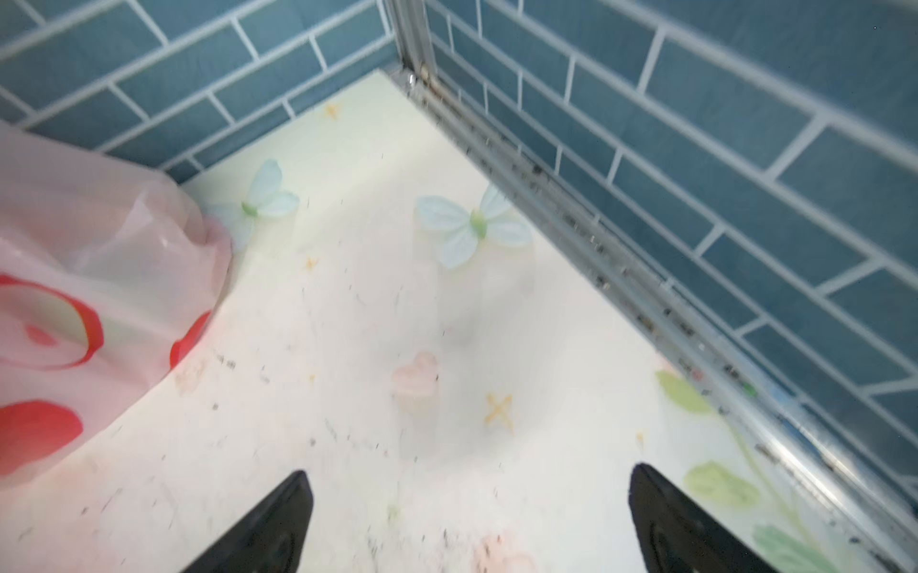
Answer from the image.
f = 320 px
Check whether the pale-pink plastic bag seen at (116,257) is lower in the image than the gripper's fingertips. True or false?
False
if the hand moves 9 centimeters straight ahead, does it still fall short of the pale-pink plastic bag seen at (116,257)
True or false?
True
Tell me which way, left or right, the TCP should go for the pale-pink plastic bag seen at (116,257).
Left
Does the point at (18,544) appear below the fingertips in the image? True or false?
True
